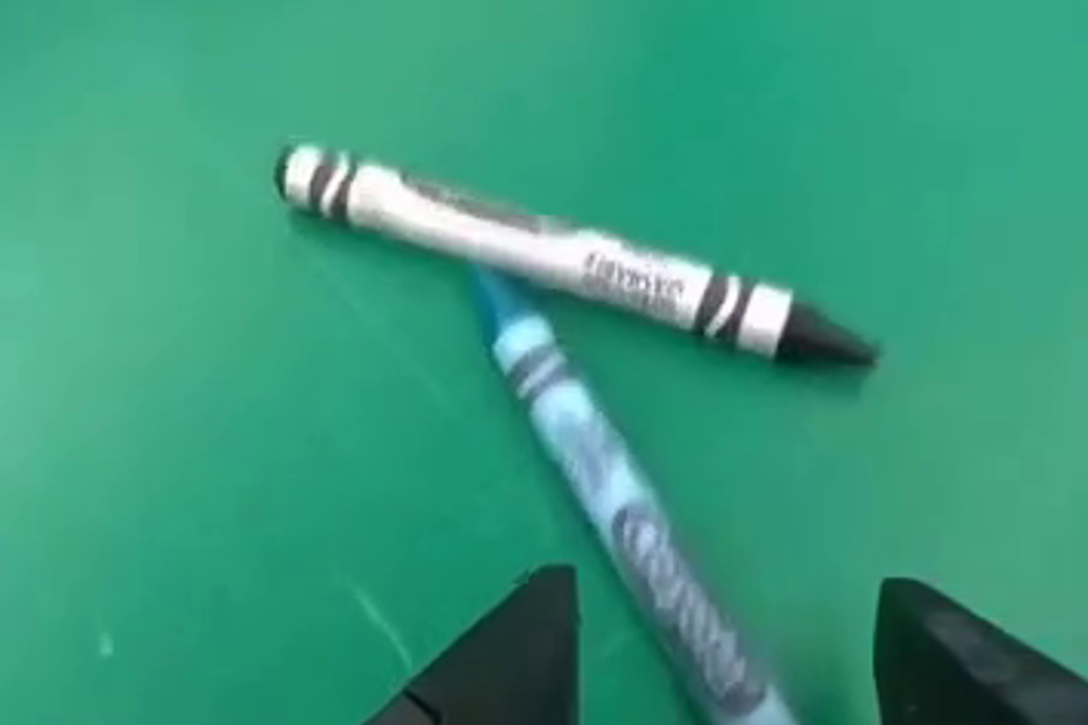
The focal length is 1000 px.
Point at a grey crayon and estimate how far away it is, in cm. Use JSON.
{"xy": [563, 259], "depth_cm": 14.3}
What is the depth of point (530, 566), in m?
0.13
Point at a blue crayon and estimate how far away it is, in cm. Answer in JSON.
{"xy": [659, 579], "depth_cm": 12.3}
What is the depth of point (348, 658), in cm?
12.3
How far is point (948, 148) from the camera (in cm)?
16.0
